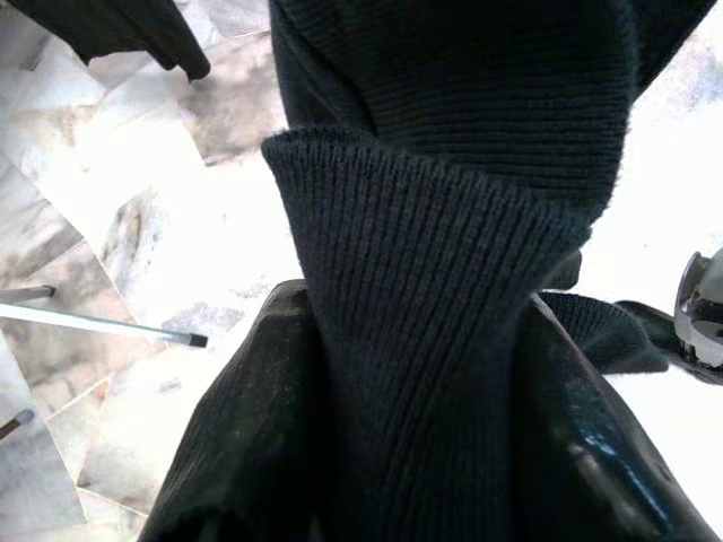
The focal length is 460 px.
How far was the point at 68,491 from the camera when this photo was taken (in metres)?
0.886

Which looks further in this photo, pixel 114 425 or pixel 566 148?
pixel 114 425

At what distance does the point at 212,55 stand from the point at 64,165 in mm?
443

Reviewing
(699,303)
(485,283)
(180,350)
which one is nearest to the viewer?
(485,283)

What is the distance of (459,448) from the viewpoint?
0.191 feet

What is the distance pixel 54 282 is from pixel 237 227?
47.0 centimetres

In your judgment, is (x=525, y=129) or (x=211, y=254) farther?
(x=211, y=254)

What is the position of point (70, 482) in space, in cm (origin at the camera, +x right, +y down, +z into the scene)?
(-58.3, 41.9, 88.8)

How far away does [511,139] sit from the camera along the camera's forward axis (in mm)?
61

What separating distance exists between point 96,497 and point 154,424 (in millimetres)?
181

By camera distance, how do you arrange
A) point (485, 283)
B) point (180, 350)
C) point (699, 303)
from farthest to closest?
point (180, 350) → point (699, 303) → point (485, 283)

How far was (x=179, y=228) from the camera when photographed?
0.942 meters

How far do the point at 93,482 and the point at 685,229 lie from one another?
1.133 m

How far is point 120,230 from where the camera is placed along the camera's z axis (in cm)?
98.5

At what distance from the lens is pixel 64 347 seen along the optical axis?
95.7cm

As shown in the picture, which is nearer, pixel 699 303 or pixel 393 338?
pixel 393 338

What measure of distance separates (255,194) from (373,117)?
2.880ft

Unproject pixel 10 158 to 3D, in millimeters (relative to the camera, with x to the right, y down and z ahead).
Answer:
(-893, -280, 1131)

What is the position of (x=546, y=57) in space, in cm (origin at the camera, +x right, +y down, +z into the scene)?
(2.3, -2.8, 5.9)

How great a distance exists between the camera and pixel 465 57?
2.44 inches

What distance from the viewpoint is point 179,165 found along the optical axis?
97.4 cm

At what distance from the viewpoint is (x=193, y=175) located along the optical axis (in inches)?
37.69

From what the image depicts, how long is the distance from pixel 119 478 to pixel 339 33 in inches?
40.13
